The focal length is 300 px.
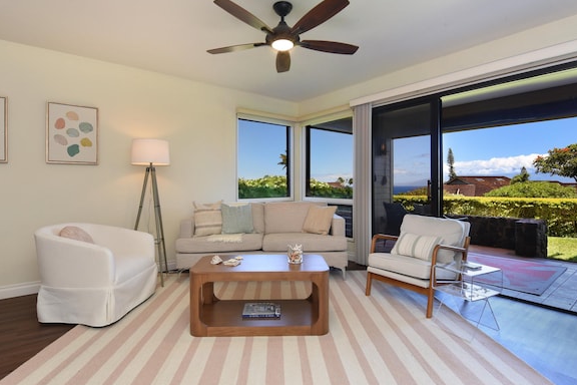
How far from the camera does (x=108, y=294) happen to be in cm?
243

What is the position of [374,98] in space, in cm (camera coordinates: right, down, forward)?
(120, -132, 416)

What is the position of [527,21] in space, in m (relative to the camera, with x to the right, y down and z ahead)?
(2.19, -1.56, 2.72)

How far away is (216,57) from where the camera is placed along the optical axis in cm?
350

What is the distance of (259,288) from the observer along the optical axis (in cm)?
343

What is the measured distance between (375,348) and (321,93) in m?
3.99

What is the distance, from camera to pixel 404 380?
1773mm

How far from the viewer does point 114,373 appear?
1.81m

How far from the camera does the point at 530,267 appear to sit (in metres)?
4.21

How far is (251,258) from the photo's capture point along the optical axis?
2.84 m

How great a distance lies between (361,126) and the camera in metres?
4.38

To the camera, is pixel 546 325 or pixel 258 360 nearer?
pixel 258 360

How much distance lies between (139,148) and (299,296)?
8.22 feet

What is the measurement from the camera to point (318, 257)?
286 cm

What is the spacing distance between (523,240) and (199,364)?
16.7 feet

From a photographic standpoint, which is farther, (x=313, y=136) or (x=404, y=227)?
(x=313, y=136)

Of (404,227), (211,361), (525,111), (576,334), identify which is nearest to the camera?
(211,361)

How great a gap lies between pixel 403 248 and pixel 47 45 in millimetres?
4392

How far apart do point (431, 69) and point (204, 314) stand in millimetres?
3716

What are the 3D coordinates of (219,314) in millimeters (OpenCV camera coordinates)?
(-590, 1043, 2540)

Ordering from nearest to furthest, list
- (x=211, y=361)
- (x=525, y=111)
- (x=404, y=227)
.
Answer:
(x=211, y=361) < (x=404, y=227) < (x=525, y=111)

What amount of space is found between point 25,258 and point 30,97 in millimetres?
1763

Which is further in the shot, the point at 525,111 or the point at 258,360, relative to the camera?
the point at 525,111
